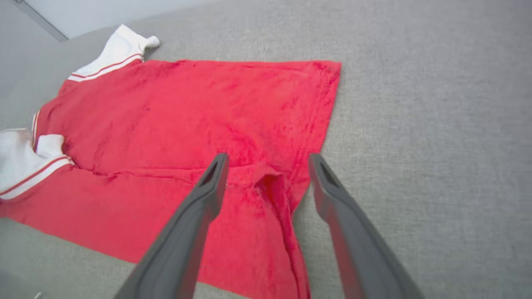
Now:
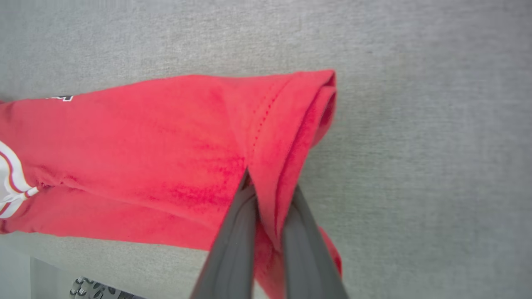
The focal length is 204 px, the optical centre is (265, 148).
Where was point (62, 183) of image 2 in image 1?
[105, 182]
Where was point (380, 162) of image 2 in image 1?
[416, 179]
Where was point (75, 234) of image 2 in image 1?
[93, 238]
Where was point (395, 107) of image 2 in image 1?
[422, 138]
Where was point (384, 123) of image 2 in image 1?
[415, 149]
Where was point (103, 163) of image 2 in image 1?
[159, 165]
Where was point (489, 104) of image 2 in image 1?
[495, 140]
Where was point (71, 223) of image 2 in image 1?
[95, 224]
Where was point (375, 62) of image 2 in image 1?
[402, 108]
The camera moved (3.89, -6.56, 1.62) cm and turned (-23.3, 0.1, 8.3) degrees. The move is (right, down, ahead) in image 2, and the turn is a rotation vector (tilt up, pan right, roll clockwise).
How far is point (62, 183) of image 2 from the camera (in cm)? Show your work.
Match in image 1: (105, 182)
Lens distortion: too large to triangulate
Estimated depth ≈ 20.9 cm
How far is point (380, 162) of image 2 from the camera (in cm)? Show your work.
Match in image 1: (416, 179)
Lens distortion: small
With the camera's turn undone = (416, 179) rotated by (23.3, -0.1, -8.3) degrees = (419, 71)
Shift in y = 71 − 162 = -91 px
Pixels from centre = 71 − 148 = -77 px
Depth = (focal length × move down − pixels from centre × move ahead) / shift = (204 × (-6.56) − (-77) × 1.62) / (-91) = (-1338.24 − (-124.74)) / (-91) = -1213.5 / (-91) = 13.3 cm
